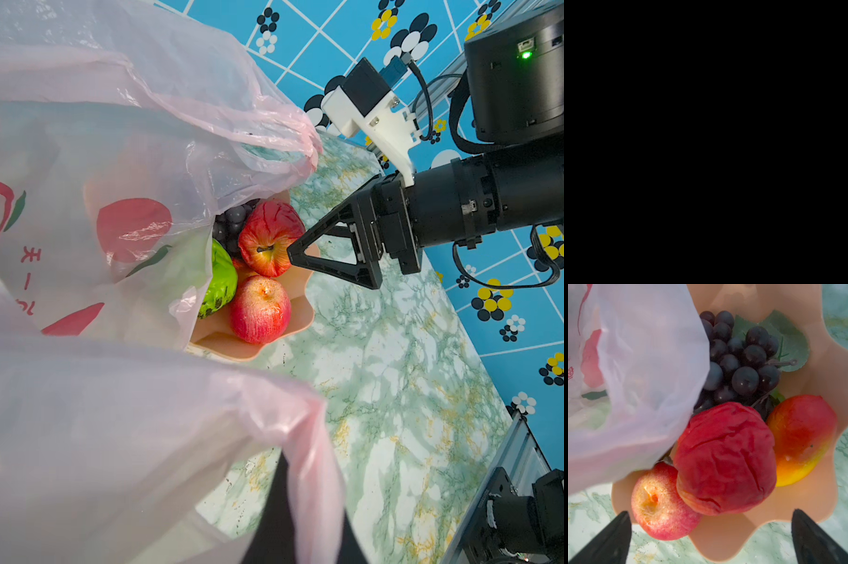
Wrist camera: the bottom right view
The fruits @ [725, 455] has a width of 58 millimeters.
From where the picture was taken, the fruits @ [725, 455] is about 98 millimeters away.
